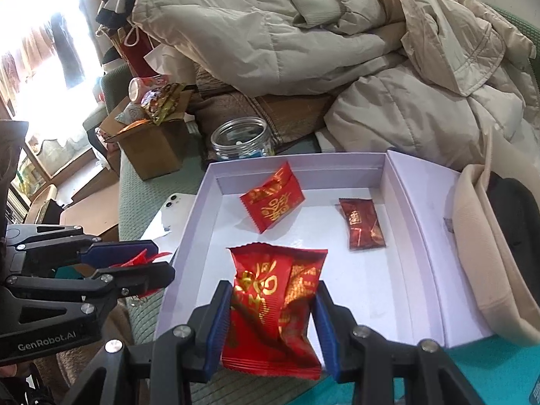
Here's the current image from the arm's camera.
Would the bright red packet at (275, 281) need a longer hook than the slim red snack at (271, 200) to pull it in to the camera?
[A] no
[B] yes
A
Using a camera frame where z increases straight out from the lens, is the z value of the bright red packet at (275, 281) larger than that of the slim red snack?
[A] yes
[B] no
B
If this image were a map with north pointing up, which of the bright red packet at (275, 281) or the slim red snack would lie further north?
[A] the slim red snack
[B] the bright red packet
A
